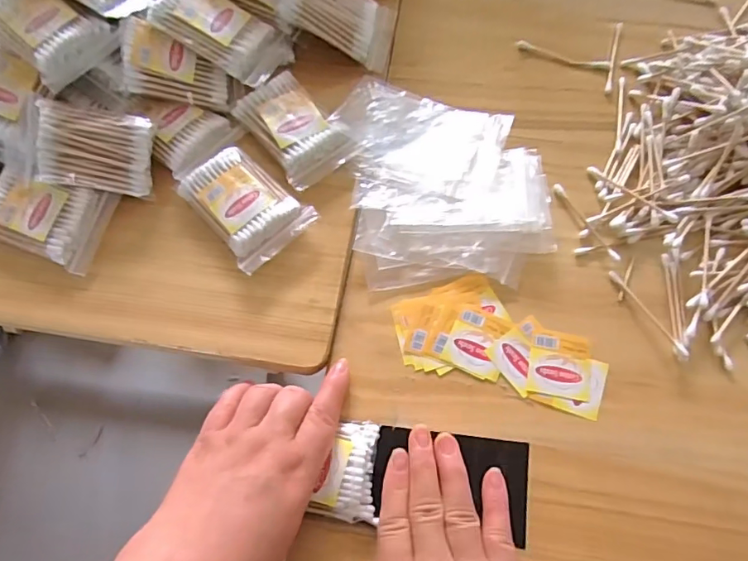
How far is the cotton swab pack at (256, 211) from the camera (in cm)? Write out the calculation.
Opposite edges: (212, 157), (285, 248)
Physical size: about 8.2 cm
Size in the image = sqrt((285 - 212)^2 + (248 - 157)^2) = 117 px
Focal length: about 510 px
Distance from the camera = focal length * physical size / size in the image = 510 * 8.2 / 117 = 35.7 cm
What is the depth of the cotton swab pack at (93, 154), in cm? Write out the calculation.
Opposite edges: (35, 139), (151, 159)
Physical size: about 8.4 cm
Size in the image = sqrt((151 - 35)^2 + (159 - 139)^2) = 118 px
Distance from the camera = focal length * physical size / size in the image = 510 * 8.4 / 118 = 36.3 cm
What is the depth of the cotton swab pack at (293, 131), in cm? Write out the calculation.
Opposite edges: (260, 86), (331, 172)
Physical size: about 8.2 cm
Size in the image = sqrt((331 - 260)^2 + (172 - 86)^2) = 112 px
Distance from the camera = focal length * physical size / size in the image = 510 * 8.2 / 112 = 37.3 cm
